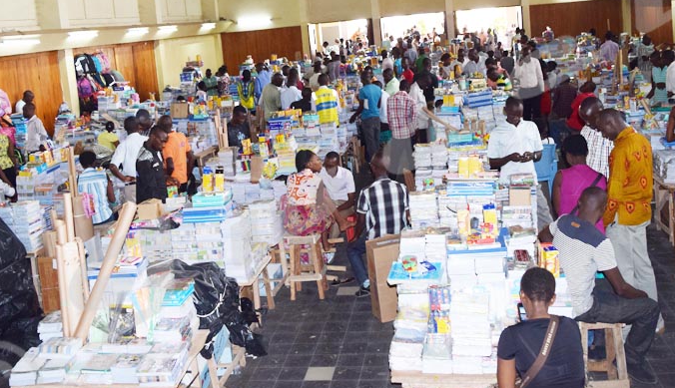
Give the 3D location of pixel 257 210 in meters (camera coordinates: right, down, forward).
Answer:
(-0.85, 0.18, 8.59)

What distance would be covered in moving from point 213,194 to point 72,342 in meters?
2.13

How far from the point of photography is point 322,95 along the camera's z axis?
44.6 ft

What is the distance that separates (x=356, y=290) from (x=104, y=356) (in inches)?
144

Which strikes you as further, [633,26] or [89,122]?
[633,26]

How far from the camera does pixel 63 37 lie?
17761 millimetres

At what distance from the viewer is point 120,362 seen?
18.6 feet

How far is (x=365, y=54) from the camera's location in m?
23.4

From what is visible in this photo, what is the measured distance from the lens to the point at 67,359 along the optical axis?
5797 mm

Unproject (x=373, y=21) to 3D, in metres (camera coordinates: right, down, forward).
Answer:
(1.24, -5.89, 27.71)

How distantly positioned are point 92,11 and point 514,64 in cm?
1034

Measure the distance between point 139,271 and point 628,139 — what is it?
4252 mm

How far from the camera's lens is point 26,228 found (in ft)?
28.5

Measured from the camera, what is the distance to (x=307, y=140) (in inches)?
502

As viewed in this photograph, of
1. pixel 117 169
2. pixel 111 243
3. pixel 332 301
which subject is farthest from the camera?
pixel 117 169

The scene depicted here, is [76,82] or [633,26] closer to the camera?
[76,82]

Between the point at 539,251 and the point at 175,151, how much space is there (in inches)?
249

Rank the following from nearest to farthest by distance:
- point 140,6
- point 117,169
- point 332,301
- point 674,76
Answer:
point 332,301 < point 117,169 < point 674,76 < point 140,6

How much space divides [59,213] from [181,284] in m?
4.85

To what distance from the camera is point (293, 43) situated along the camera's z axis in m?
28.1

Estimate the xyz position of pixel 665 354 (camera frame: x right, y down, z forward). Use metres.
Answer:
(2.70, 1.32, 6.75)

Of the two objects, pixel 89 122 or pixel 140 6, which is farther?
pixel 140 6

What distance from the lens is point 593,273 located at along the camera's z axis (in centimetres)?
595
